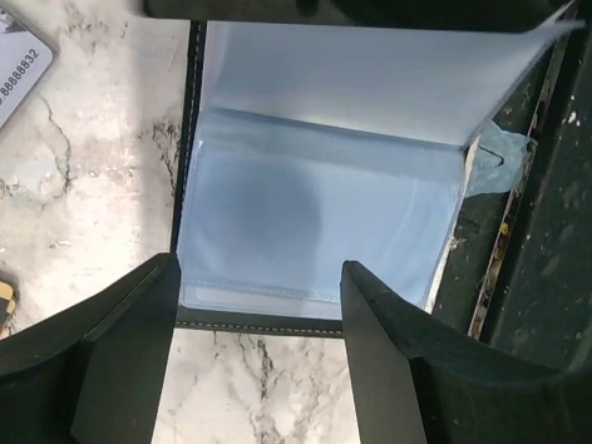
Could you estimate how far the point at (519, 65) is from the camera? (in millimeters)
The depth of the point at (519, 65) is 181mm.
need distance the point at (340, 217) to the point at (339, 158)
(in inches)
distance from the point at (340, 217) to the point at (339, 158) is roughly 0.8in
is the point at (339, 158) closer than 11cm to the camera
no
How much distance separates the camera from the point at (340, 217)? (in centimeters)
Seen from the camera, the point at (340, 217) lies at a depth of 17.5cm.
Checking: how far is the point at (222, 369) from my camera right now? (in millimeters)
In this image, the depth of the point at (222, 369) is roughly 208mm.
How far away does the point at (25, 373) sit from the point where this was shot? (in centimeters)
From the lens, the point at (25, 373) is about 6.3cm away.
